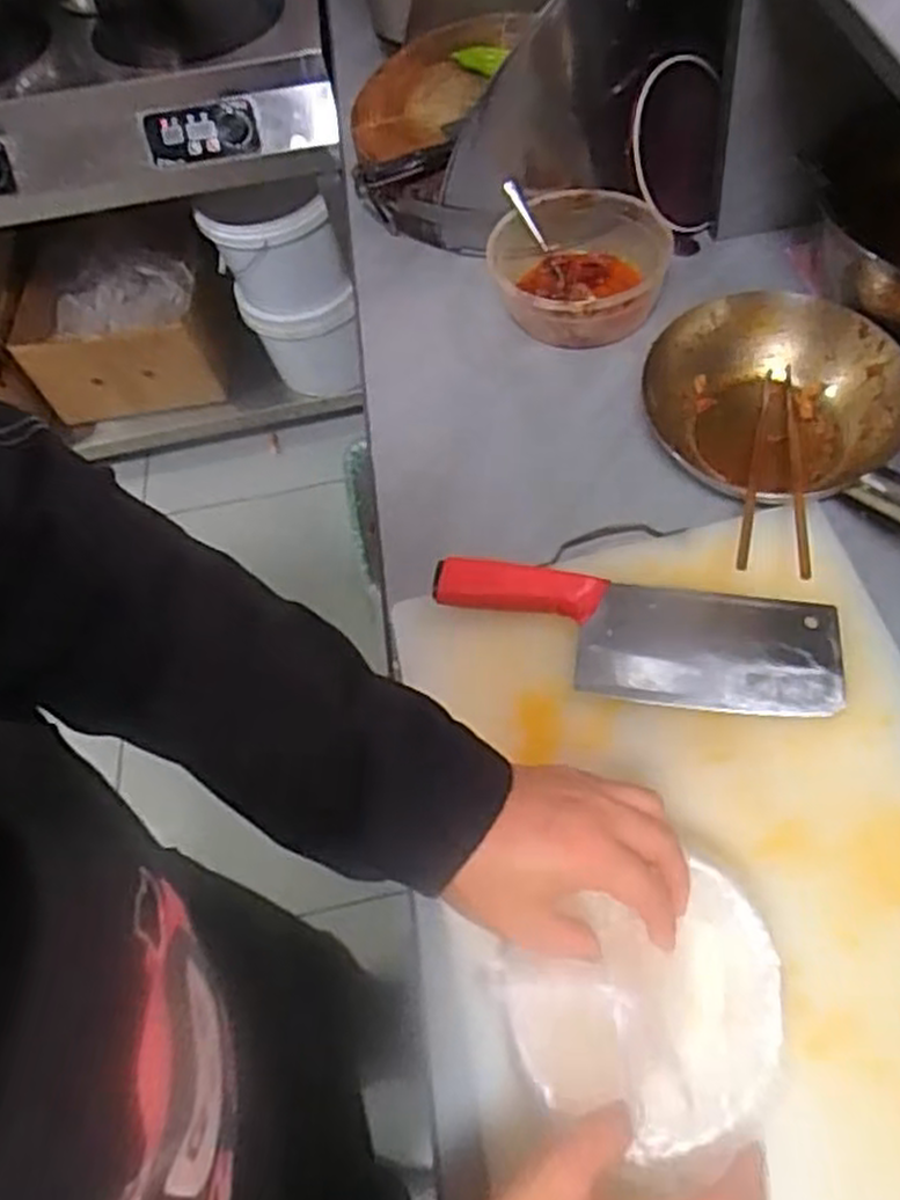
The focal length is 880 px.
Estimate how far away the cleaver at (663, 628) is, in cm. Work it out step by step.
Opposite edges: (432, 597), (843, 654)
Real span ≈ 30.8 cm
Span in the image = √((843 - 432)² + (654 - 597)²) = 415 px
Distance = focal length · real span / span in the image = 880 · 30.8 / 415 = 65.3 cm
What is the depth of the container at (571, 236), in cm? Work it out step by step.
Opposite edges: (486, 255), (673, 255)
Real span ≈ 18.9 cm
Span in the image = 673 - 486 = 187 px
Distance = focal length · real span / span in the image = 880 · 18.9 / 187 = 88.9 cm
